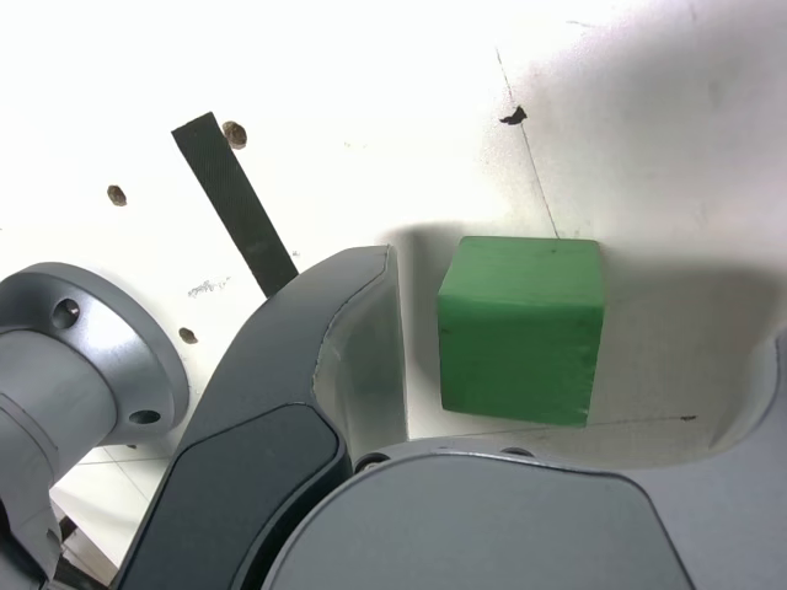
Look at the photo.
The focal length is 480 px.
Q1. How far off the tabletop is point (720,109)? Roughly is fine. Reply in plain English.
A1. Its height is 0 millimetres.

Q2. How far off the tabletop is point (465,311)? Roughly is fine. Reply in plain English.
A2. It's 39 millimetres up.

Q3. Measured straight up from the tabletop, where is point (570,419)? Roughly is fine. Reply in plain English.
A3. It's 40 millimetres up.

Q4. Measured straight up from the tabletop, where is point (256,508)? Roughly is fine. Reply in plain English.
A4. Its height is 112 millimetres.

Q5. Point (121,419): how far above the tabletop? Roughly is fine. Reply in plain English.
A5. It's 23 millimetres up.

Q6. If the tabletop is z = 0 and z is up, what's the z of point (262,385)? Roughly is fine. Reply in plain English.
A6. It's 92 millimetres up.

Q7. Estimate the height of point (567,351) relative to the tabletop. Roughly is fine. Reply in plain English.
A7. Its height is 40 millimetres.

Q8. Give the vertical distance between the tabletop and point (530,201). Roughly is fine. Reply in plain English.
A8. Its height is 0 millimetres.

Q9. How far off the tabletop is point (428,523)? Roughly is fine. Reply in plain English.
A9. It's 111 millimetres up.

